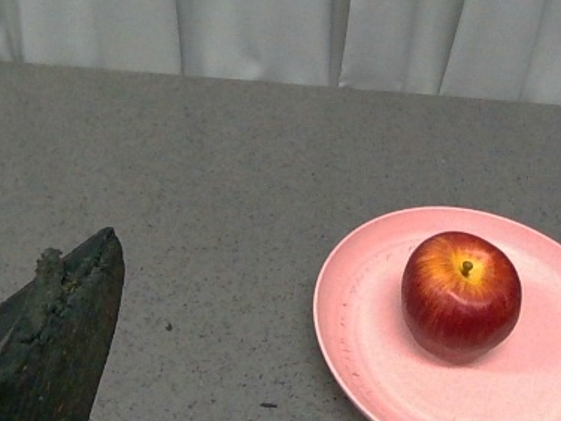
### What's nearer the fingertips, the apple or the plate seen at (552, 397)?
Go with the apple.

